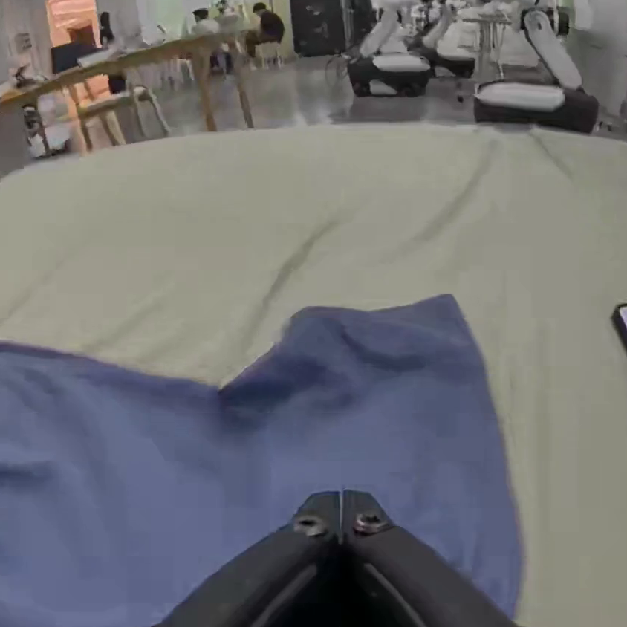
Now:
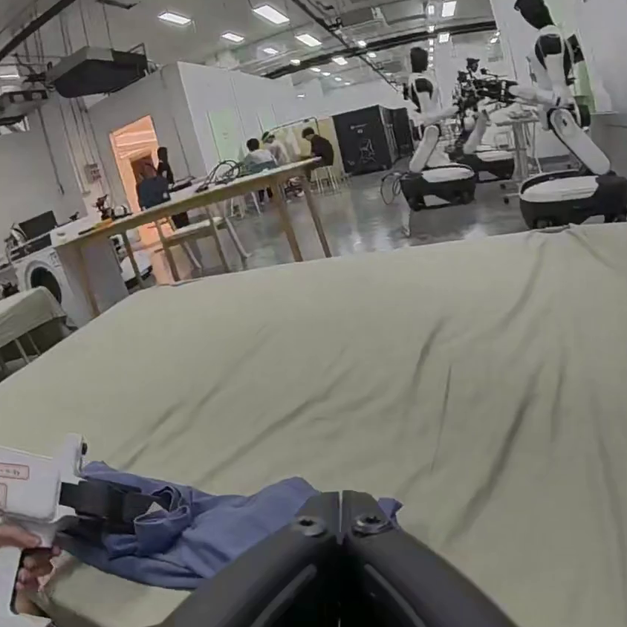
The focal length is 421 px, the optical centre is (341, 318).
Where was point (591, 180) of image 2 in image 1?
[558, 92]
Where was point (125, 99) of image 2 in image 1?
out of view
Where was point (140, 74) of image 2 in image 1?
out of view
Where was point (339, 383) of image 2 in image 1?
[145, 312]
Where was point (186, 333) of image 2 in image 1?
[28, 223]
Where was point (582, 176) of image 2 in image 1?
[548, 86]
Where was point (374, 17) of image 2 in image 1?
out of view
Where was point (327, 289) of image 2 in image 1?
[200, 168]
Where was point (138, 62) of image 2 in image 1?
out of view
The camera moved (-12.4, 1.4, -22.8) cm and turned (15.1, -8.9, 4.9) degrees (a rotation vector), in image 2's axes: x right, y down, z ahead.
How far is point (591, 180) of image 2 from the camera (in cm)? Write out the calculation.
Same point in image 1: (558, 92)
Lens distortion: too large to triangulate
Estimated depth ≈ 215.8 cm
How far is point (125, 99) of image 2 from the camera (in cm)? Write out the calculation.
Same point in image 1: out of view, so can't triangulate
Estimated depth ≈ 655.6 cm
